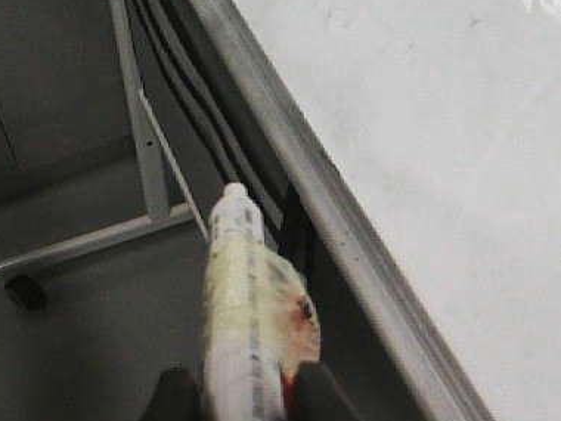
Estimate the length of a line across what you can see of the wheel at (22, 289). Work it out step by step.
Real span ≈ 7.4 cm
Opposite edges: (12, 279), (42, 309)
Span in pixels = sqrt((42 - 12)^2 + (309 - 279)^2) = 42 px
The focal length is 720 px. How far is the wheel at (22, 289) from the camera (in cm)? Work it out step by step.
Depth = focal length * real span / span in pixels = 720 * 7.4 / 42 = 126.9 cm
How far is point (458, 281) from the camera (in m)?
0.253
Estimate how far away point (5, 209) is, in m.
1.375
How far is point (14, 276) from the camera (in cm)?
126.4
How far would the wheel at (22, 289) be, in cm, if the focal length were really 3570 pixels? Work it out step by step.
Depth = focal length * real span / span in pixels = 3570 * 7.4 / 42 = 629.0 cm
